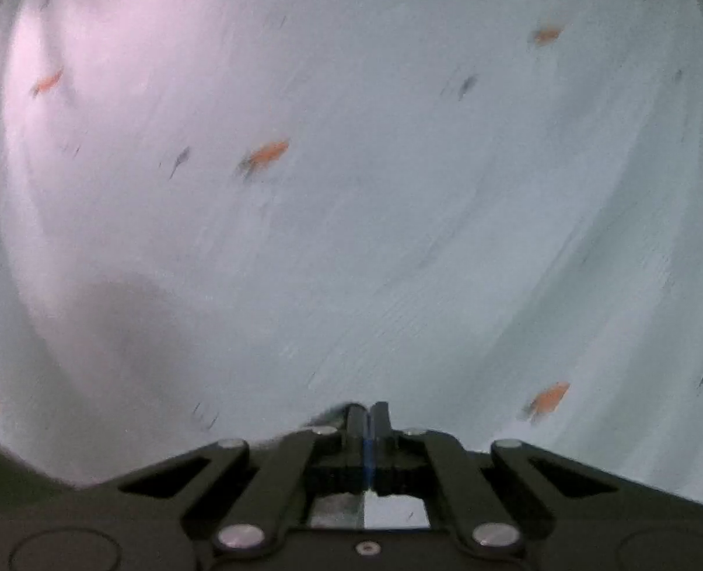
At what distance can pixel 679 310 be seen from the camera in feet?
1.526

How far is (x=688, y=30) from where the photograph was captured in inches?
18.40

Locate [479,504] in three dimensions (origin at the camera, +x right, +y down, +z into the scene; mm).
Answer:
(20, 35, 62)

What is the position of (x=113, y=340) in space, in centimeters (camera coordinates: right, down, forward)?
(-29.9, 6.7, 48.7)

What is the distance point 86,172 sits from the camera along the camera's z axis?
491 millimetres

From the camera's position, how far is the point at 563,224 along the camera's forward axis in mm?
471

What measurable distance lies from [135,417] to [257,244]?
267mm

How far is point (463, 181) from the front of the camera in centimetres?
47.6

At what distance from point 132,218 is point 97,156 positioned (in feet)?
0.362

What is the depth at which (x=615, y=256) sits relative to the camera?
0.469m

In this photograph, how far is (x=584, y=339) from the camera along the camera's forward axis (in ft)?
1.525

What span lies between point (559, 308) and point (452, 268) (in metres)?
0.139

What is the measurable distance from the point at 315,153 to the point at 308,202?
5.8cm

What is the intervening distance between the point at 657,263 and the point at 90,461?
796mm

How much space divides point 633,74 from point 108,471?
0.902 metres

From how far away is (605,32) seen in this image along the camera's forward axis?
47.3cm

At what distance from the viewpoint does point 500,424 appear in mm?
464

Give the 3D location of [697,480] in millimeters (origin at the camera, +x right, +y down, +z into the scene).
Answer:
(529, 297, 462)
